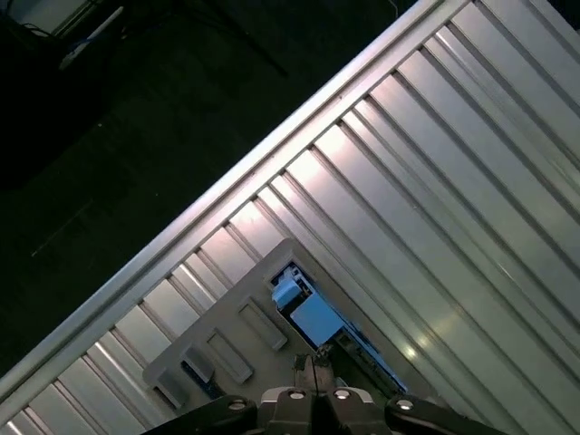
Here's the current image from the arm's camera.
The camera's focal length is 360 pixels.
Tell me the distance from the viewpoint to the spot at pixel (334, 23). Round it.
121 cm

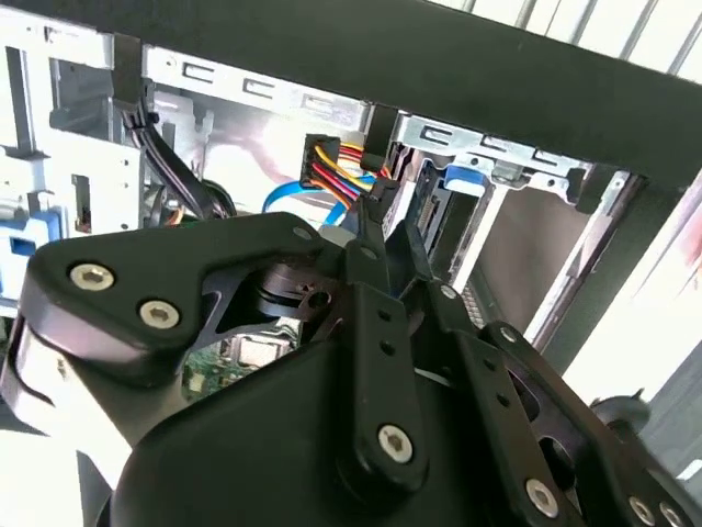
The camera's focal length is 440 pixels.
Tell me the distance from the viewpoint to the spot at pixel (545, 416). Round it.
11 cm

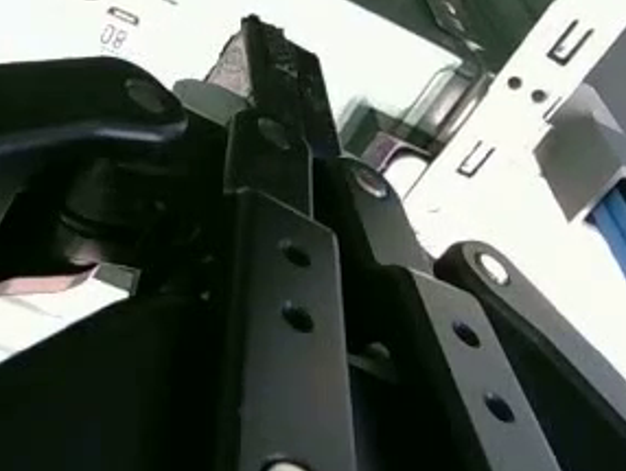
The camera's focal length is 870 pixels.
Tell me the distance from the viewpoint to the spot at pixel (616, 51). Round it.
39 cm

